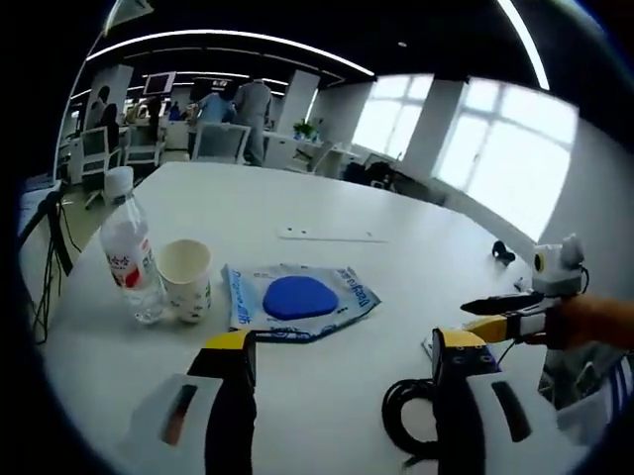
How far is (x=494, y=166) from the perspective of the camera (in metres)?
1.91

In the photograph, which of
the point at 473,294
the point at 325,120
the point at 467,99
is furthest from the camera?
the point at 325,120

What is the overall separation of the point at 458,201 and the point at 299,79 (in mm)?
4846

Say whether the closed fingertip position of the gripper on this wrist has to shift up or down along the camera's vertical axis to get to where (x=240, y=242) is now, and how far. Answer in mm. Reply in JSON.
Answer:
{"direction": "up", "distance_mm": 54}

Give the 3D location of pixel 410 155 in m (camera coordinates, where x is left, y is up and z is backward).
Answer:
(-1.139, 1.391, -2.941)

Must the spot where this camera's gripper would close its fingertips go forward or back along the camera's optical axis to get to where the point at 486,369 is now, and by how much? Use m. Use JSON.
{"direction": "back", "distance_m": 0.066}

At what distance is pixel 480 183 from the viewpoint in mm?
2112

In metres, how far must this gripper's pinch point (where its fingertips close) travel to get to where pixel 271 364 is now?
0.13

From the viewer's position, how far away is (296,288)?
0.30 metres

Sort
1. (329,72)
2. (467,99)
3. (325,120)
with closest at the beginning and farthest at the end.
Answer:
(467,99)
(329,72)
(325,120)

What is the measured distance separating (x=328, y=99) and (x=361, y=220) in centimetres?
597.9

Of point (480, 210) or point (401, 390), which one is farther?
point (480, 210)

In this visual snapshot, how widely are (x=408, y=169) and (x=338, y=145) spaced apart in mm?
1271

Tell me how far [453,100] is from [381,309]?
10.684ft

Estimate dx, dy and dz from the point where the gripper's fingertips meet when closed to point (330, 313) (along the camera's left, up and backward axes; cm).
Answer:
(0.8, -4.7, -16.6)

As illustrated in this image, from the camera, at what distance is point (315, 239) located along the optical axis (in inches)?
18.43

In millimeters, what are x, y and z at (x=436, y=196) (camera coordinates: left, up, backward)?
(-1258, 618, -2429)

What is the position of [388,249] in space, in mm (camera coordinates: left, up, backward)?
(-135, -13, -544)

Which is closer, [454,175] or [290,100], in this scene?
[454,175]

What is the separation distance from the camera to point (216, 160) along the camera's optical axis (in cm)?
140.9

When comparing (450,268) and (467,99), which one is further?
(467,99)

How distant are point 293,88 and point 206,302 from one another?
19.222ft

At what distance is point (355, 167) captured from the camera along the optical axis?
269.3 cm

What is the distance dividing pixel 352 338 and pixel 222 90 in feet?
10.90

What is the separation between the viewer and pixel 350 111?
4250mm

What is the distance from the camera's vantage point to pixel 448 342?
8.4 centimetres

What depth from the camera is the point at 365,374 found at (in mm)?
222
